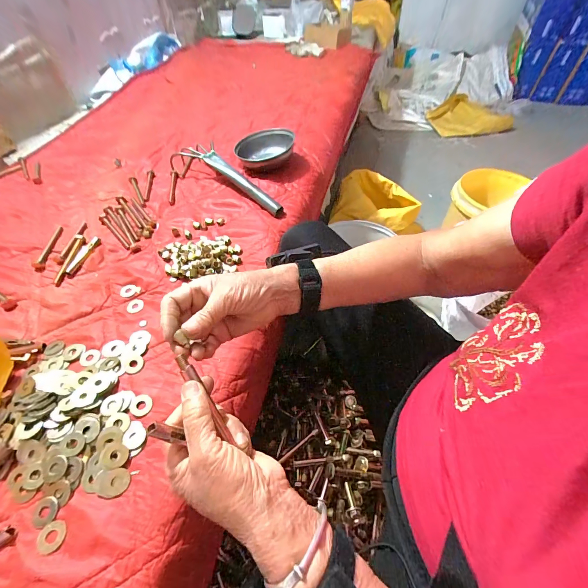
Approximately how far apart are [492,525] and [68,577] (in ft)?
1.16

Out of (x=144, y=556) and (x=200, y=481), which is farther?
(x=144, y=556)

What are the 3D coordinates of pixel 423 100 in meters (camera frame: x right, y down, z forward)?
(0.962, -1.440, 2.191)

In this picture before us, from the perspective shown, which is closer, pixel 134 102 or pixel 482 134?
pixel 134 102

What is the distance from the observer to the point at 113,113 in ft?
3.08

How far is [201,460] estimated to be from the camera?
0.690 ft

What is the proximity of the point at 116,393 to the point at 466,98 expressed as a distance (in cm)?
284.7

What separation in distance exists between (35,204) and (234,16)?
4.263 feet

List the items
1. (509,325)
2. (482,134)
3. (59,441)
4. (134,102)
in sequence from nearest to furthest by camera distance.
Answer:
(509,325)
(59,441)
(134,102)
(482,134)

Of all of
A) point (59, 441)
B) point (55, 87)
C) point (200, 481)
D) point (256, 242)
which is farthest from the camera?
point (55, 87)

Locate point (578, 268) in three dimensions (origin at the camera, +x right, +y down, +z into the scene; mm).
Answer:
(191, -17, 198)

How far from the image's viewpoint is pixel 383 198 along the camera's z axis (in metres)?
1.14

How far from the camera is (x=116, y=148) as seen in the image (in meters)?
0.76

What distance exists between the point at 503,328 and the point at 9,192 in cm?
94.8

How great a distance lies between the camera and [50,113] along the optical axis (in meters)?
0.86

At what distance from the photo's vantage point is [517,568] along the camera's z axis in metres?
0.18

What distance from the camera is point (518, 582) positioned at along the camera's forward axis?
17.6 cm

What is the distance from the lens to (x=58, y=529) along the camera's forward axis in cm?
28.4

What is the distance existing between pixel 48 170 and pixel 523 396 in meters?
0.97

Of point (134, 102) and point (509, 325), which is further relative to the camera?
point (134, 102)

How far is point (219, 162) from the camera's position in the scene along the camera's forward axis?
24.15 inches

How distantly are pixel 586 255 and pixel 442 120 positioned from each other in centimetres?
229.3

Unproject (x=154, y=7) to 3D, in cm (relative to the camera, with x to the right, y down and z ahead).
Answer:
(-47.3, -97.5, 100.2)
